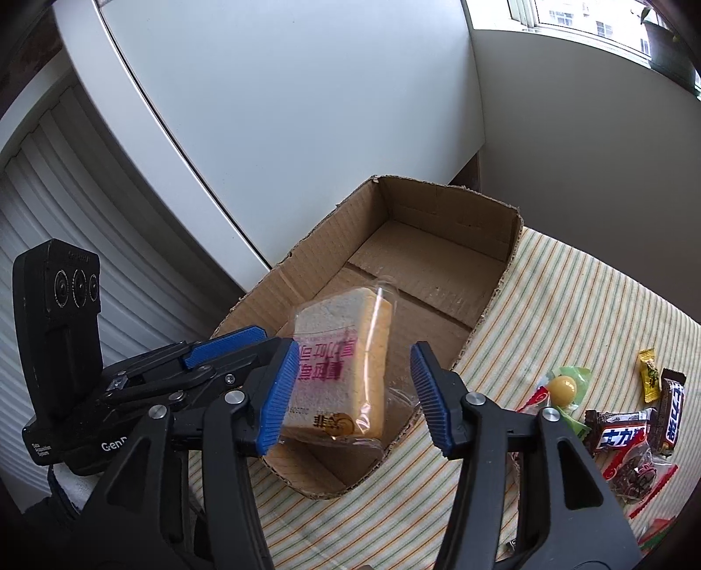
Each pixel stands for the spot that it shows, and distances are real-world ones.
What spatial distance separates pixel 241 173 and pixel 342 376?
0.689ft

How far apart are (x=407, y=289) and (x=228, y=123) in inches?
9.14

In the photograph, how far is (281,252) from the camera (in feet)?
1.032

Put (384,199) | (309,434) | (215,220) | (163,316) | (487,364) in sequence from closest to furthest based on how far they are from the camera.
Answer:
(309,434)
(487,364)
(215,220)
(384,199)
(163,316)

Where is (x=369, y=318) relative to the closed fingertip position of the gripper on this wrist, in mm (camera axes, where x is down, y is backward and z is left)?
(-9, -49, -11)

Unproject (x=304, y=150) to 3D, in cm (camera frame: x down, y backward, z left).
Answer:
(-14.2, -27.7, 5.3)

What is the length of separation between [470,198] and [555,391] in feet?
0.576

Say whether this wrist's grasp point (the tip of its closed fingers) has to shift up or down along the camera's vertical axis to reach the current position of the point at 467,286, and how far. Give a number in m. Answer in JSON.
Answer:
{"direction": "up", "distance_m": 0.028}

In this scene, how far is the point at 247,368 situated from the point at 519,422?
0.394ft

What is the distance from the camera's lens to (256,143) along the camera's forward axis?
0.235 meters

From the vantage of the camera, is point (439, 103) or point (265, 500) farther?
point (439, 103)

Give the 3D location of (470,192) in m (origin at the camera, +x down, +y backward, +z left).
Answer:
(-0.074, -0.213, -0.104)

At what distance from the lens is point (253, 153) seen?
237mm

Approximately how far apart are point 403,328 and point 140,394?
0.199 meters

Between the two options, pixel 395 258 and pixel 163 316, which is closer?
pixel 395 258

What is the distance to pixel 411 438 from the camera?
16.9 cm

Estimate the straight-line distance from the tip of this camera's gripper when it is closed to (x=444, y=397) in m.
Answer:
0.060

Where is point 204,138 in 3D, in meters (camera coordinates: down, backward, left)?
(-0.125, -0.195, 0.134)

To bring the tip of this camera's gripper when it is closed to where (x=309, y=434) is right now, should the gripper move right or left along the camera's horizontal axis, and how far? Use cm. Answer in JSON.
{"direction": "left", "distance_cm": 2.8}

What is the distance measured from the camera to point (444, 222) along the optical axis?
260 mm

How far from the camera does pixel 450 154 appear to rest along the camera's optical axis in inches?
19.39

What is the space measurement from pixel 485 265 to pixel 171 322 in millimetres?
450

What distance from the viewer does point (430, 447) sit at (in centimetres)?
16.0

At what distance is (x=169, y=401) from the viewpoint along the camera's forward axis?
8.3 centimetres

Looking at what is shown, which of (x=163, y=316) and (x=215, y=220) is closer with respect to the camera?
(x=215, y=220)

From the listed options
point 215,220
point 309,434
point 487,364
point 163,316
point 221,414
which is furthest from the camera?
point 163,316

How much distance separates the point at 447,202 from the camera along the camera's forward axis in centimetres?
24.1
